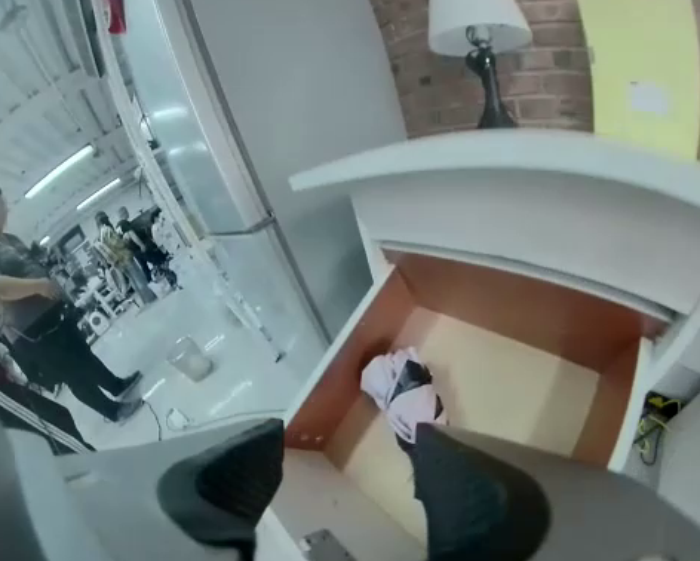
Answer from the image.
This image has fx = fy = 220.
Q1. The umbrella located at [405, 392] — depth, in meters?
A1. around 0.208 meters

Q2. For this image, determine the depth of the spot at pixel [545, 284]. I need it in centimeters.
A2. around 16.4 centimeters

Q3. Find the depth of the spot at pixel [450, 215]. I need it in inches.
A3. around 6.7 inches

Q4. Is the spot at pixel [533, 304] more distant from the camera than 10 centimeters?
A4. yes

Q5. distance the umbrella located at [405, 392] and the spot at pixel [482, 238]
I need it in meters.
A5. around 0.162 meters

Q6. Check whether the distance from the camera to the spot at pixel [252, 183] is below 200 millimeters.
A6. no

